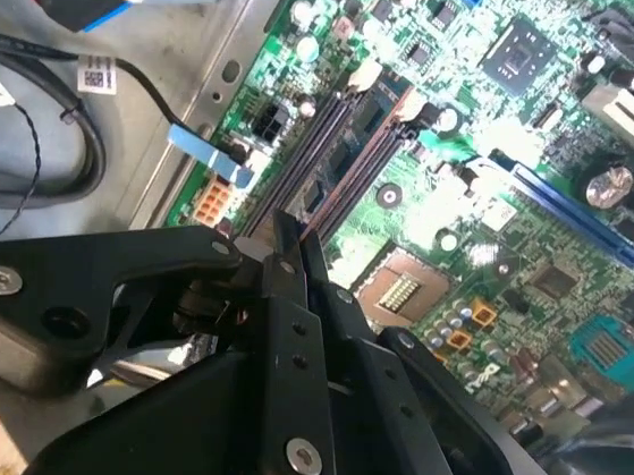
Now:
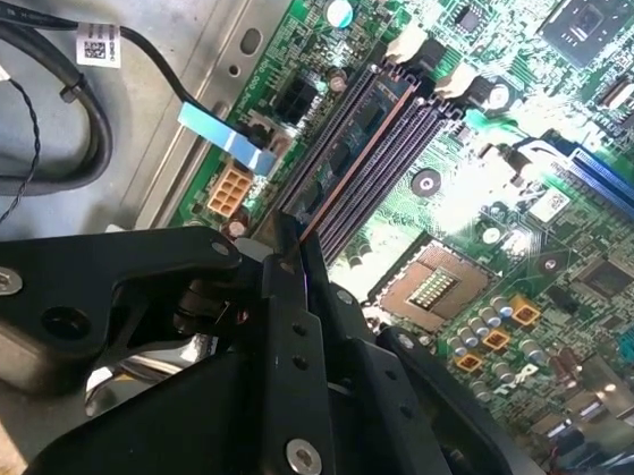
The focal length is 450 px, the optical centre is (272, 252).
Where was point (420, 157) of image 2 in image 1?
[382, 172]
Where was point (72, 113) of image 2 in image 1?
[69, 134]
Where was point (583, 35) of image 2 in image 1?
[516, 69]
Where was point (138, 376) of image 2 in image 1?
[127, 381]
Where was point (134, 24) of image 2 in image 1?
[127, 56]
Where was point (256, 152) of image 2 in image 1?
[237, 168]
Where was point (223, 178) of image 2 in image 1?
[207, 192]
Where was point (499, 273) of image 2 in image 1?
[459, 278]
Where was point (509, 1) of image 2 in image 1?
[452, 40]
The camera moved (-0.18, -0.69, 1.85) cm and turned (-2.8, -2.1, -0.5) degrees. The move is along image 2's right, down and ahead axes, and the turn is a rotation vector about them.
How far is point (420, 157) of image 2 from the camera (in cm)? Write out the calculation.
In image 1: (382, 172)
Lens distortion: small
With the camera's turn undone = (382, 172) rotated by (2.8, 2.1, 0.5) degrees = (402, 149)
Shift in x = 402 - 420 = -18 px
Pixels from centre = 402 - 272 = 130 px
Depth = (focal length * move right - pixels from centre * move ahead) / shift = (450 * (-0.18) - 130 * 1.85) / (-18) = (-81 - 240.5) / (-18) = -321.5 / (-18) = 17.9 cm
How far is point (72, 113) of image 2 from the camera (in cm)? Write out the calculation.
In image 1: (69, 134)
Lens distortion: small
With the camera's turn undone = (69, 134) rotated by (2.8, 2.1, 0.5) degrees = (87, 111)
Shift in x = 87 - 72 = 15 px
Pixels from centre = 87 - 272 = -185 px
Depth = (focal length * move right - pixels from centre * move ahead) / shift = (450 * (-0.18) - (-185) * 1.85) / 15 = (-81 - (-342.25)) / 15 = 261.25 / 15 = 17.4 cm
